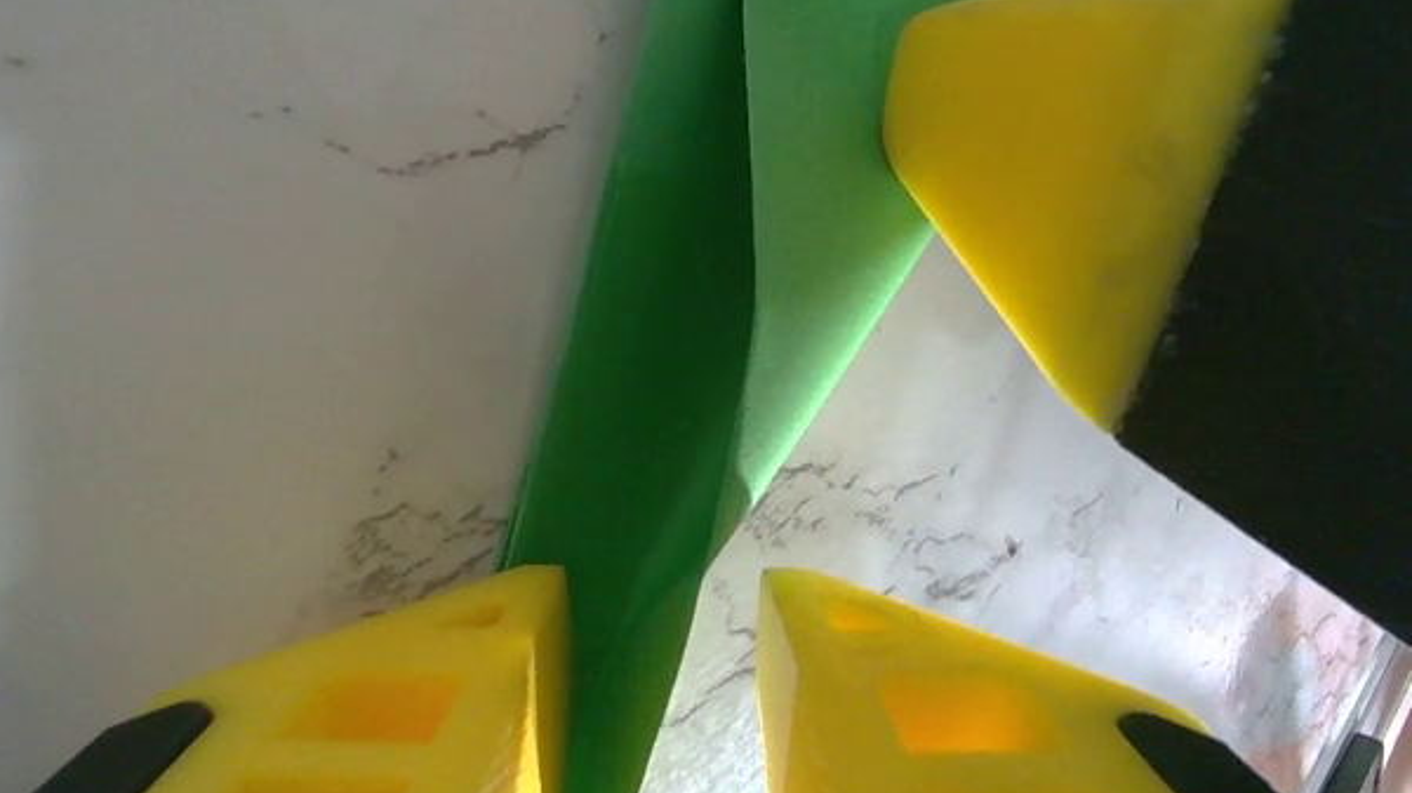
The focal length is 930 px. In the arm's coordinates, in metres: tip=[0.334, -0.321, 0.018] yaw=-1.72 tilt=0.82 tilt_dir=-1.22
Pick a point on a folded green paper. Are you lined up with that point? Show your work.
Folded green paper: at (683, 354)
Where the gripper would land if lowered straight down: (643, 603)
Error right in the picture ~ 0.005 m
Error up in the picture ~ 0.026 m
Picture right, in the arm's axes = (cos(yaw), sin(yaw)) = (cos(-1.72), sin(-1.72)) = (-0.149, -0.989)
Picture up, in the arm's axes = (-sin(yaw), cos(yaw)) = (0.989, -0.149)
Move = error right * picture right + error up * picture up = 0.005 * (-0.149, -0.989) + 0.026 * (0.989, -0.149) = (0.025, -0.009) m
New position = tip + move = (0.334, -0.321) + (0.025, -0.009) = (0.359, -0.330) m
Length of the move = sqrt(0.025**2 + (-0.009)**2) = 0.027 m
Lined up (within 0.02 m)? 0.027 >= 0.02, so no
